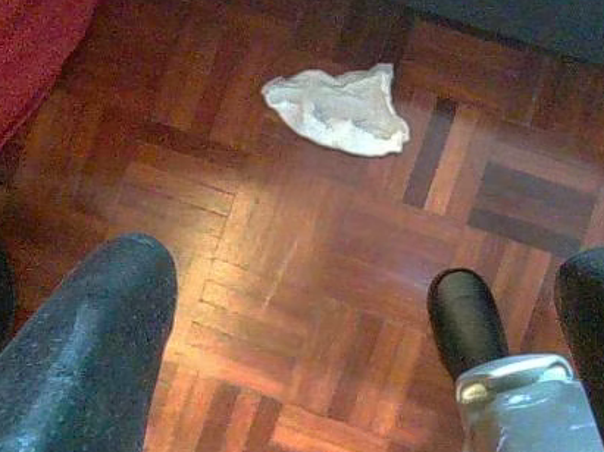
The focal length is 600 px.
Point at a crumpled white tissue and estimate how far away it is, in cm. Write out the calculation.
Pixel: (341, 110)
Endpoints: (279, 118), (395, 108)
Apparent span = sqrt((395 - 279)**2 + (118 - 108)**2) = 116 px
Actual span ~ 13.1 cm
Depth = focal length * actual span / apparent span = 600 * 13.1 / 116 = 67.8 cm
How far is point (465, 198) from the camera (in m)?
0.675
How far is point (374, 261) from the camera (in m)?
0.681
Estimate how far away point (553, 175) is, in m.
0.671
